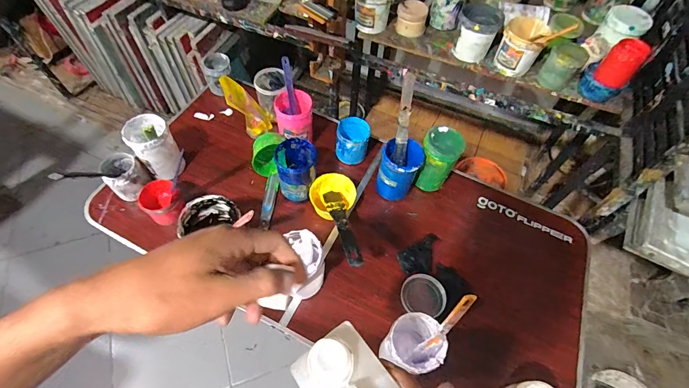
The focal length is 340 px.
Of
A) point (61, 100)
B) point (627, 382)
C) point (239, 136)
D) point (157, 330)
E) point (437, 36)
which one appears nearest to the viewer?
point (157, 330)

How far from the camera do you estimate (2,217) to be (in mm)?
1724

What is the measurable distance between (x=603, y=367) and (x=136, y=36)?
233.2cm

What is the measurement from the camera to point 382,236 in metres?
0.875

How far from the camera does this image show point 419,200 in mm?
955

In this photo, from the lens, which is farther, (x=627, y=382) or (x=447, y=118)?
(x=447, y=118)

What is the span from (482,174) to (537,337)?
2.657ft

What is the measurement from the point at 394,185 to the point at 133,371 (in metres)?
1.189

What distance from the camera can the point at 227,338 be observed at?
131.3 cm

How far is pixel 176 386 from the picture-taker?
4.113 ft

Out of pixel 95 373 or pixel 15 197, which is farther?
pixel 15 197

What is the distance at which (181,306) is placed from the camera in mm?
214

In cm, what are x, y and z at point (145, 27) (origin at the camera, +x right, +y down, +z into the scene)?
(-81.6, -68.2, 140.8)

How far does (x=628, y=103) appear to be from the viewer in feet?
3.298

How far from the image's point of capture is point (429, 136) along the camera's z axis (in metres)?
0.831

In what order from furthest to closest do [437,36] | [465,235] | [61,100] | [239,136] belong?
[61,100] > [437,36] > [239,136] > [465,235]

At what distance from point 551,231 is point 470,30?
1.984 ft

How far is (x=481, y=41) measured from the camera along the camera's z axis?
3.343 ft

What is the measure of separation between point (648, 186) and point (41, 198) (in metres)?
2.399

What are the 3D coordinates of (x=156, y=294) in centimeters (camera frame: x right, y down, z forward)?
(-11.5, 6.2, 21.2)

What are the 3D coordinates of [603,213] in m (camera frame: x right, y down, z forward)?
(0.677, 0.050, 0.901)

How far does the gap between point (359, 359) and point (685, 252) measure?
778 millimetres

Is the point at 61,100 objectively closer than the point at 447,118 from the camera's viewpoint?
No
